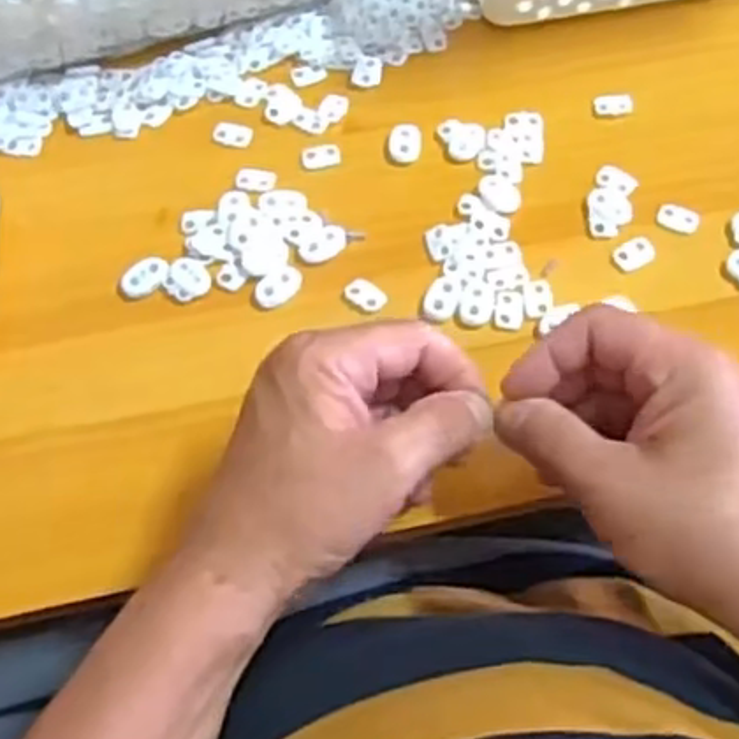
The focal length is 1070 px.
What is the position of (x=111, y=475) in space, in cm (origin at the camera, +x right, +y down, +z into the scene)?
(-10.8, 4.4, 47.4)

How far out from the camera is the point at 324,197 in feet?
1.718

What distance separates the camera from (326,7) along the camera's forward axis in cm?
57.1

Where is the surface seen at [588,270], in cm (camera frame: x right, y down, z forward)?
(10.3, -4.7, 49.3)

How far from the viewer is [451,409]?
0.394 metres

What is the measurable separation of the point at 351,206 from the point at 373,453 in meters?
0.186

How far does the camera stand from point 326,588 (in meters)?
0.477

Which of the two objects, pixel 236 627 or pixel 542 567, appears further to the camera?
pixel 542 567

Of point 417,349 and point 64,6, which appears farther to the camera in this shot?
point 64,6

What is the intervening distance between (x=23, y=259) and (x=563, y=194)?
261 millimetres

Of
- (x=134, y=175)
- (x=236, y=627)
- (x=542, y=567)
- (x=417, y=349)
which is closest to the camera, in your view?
(x=236, y=627)

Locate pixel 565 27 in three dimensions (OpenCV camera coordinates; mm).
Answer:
(108, -188, 563)

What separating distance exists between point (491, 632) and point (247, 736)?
3.85 inches

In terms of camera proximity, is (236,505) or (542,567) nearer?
(236,505)

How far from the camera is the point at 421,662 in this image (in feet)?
1.297

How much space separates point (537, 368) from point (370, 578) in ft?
0.459

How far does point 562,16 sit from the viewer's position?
21.82 inches

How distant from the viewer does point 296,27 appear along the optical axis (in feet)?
1.870

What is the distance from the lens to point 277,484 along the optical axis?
366mm

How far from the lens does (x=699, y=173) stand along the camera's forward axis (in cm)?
51.0

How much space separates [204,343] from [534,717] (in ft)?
0.765

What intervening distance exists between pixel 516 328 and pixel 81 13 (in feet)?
0.876

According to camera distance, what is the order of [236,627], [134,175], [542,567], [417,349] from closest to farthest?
1. [236,627]
2. [417,349]
3. [542,567]
4. [134,175]
